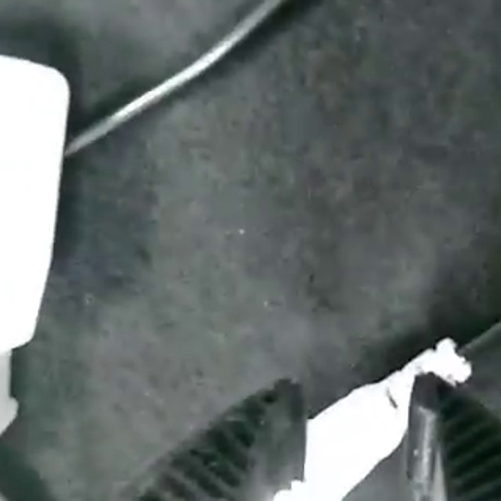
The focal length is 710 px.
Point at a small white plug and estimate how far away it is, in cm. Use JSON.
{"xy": [356, 441], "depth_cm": 13.2}
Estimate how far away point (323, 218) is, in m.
0.125
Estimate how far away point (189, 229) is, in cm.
13.2
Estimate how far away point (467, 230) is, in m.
0.120
